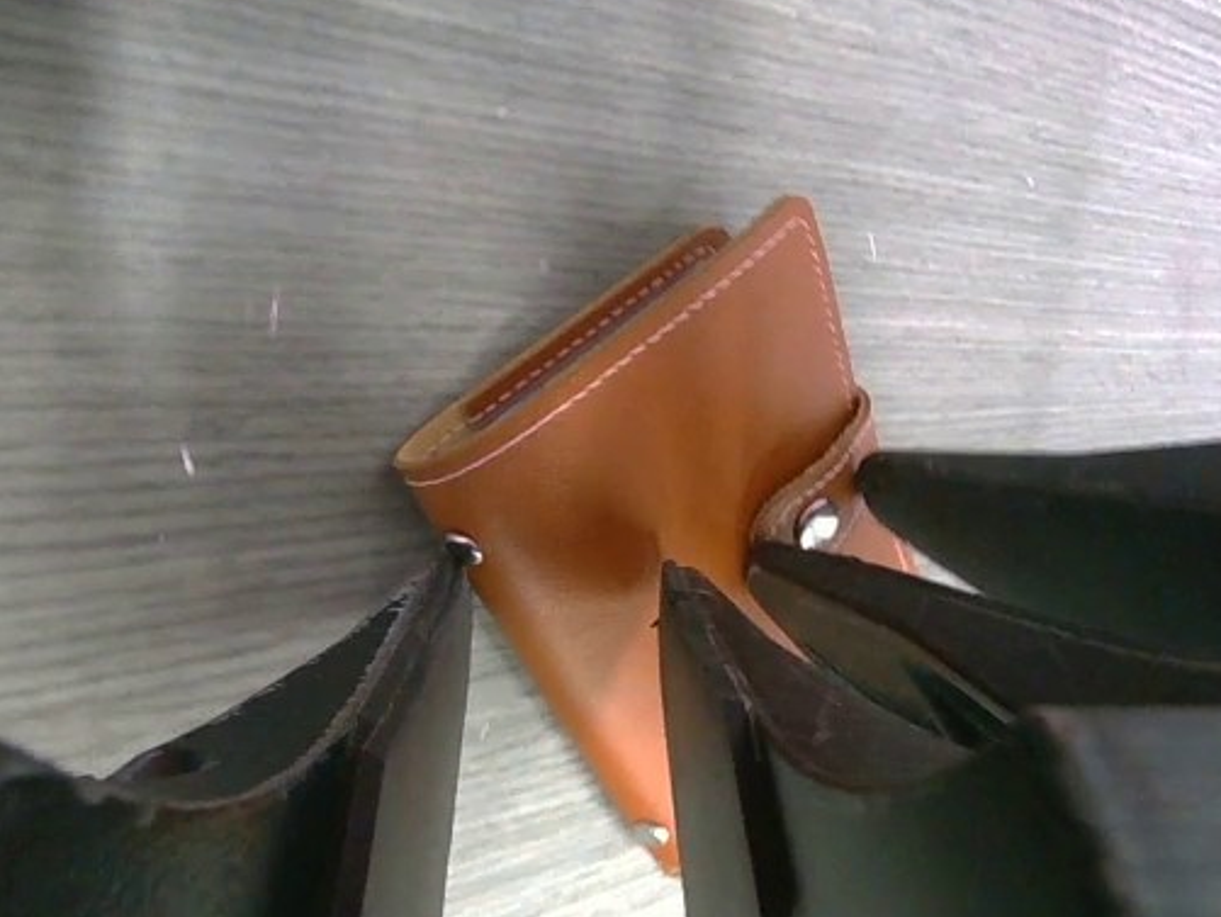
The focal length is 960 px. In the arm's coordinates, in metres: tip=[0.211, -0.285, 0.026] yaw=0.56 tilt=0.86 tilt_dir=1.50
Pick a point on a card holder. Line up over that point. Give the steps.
Card holder: pixel (689, 422)
Spot straight below the gripper: (559, 591)
Gap right in the picture: about 0.023 m
Gap up in the picture: about 0.025 m
Picture right, in the arm's axes = (cos(yaw), sin(yaw)) = (cos(0.56), sin(0.56)) = (0.847, 0.531)
Picture up, in the arm's axes = (-sin(yaw), cos(yaw)) = (-0.531, 0.847)
Move = gap right * picture right + gap up * picture up = 0.023 * (0.847, 0.531) + 0.025 * (-0.531, 0.847) = (0.006, 0.033) m
Goal = tip + move = (0.211, -0.285) + (0.006, 0.033) = (0.217, -0.252) m
Length of the move = sqrt(0.006^2 + 0.033^2) = 0.034 m
Already lined up (within 0.02 m)? 0.034 >= 0.02, so no
